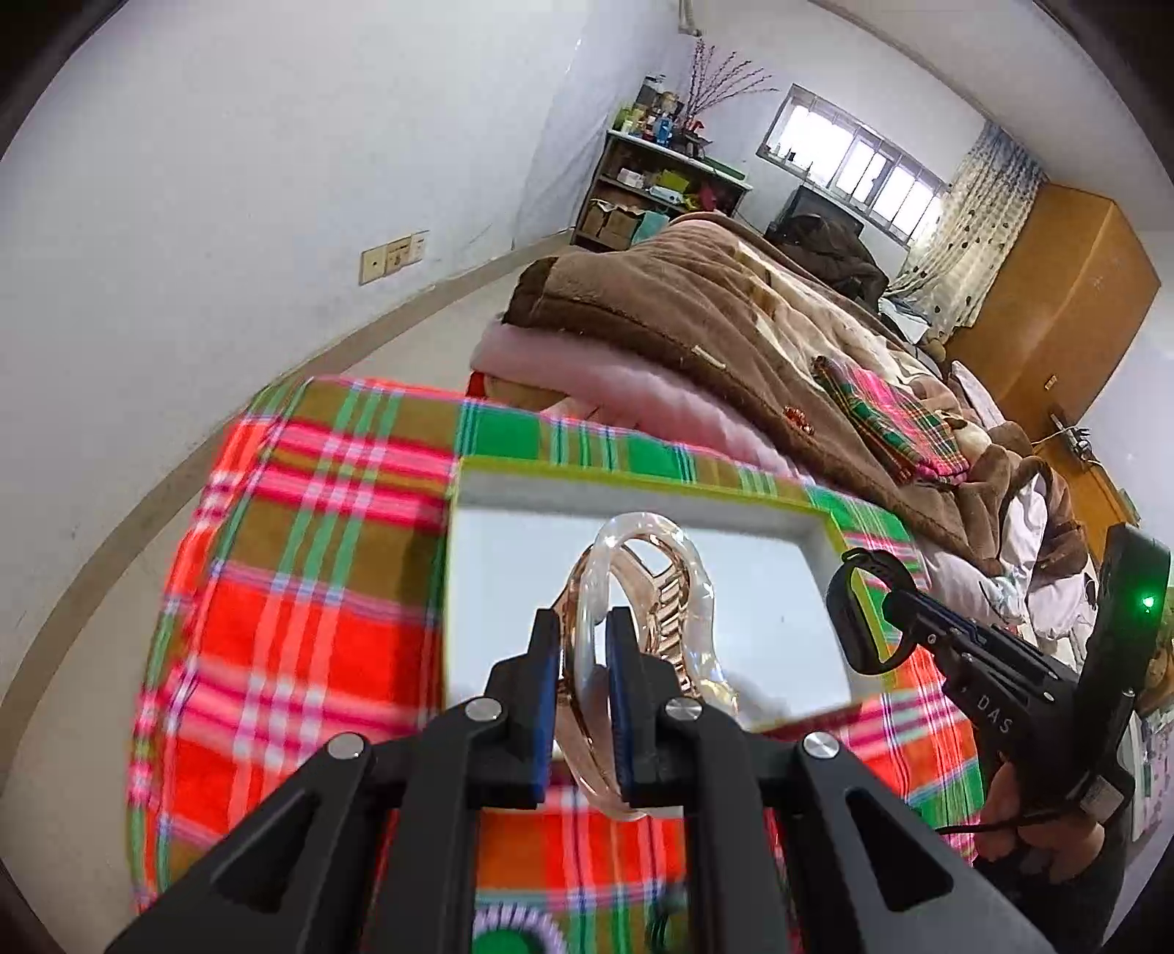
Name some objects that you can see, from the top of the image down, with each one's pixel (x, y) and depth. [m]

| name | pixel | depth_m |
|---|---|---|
| wooden cabinet | [650, 161] | 1.730 |
| brown blanket | [686, 299] | 0.499 |
| red plaid cloth | [912, 441] | 0.597 |
| white box | [517, 531] | 0.255 |
| red plaid cloth | [302, 606] | 0.182 |

